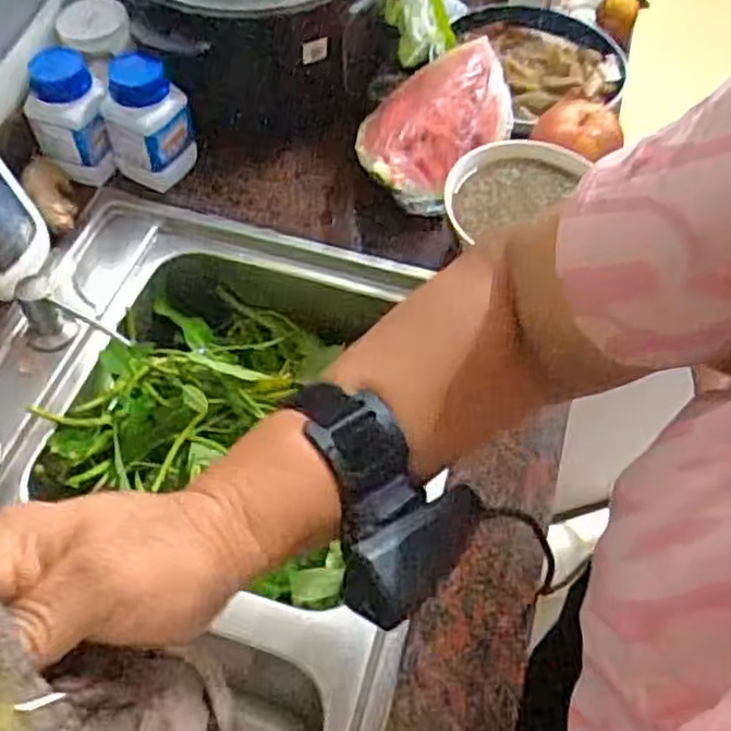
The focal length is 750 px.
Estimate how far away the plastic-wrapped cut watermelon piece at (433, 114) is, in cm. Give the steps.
Edge pixels: (372, 177), (496, 53)
Real size ≈ 16.5 cm
Apparent size = sqrt((496 - 372)^2 + (177 - 53)^2) = 175 px
Depth = focal length * real size / apparent size = 750 * 16.5 / 175 = 70.7 cm
